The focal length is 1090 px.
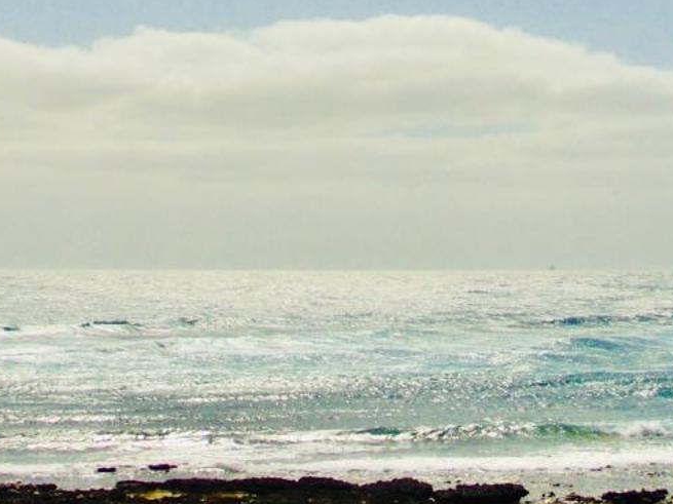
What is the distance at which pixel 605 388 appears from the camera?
63.6 m

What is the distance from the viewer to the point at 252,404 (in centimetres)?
5785

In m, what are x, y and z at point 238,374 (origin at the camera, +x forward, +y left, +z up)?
(71.14, 6.45, -7.96)

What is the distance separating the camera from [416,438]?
157ft

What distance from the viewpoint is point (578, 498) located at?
116ft

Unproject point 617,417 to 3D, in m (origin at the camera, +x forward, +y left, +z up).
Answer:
(53.23, -13.26, -7.88)

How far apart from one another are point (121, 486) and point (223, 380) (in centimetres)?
3164

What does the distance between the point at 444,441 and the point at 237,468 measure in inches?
399

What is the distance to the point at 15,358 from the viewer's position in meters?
78.9

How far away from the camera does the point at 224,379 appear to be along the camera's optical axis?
68656 mm

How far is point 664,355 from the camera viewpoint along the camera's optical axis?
265ft

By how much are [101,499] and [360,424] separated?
1978cm

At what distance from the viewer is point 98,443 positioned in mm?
46034

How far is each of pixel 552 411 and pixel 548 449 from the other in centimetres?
1010

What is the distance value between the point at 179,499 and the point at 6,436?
15.8 metres

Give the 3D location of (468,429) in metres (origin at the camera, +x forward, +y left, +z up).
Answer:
(49.95, -5.83, -8.01)

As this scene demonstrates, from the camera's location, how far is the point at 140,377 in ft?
226

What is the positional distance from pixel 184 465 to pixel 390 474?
795 cm
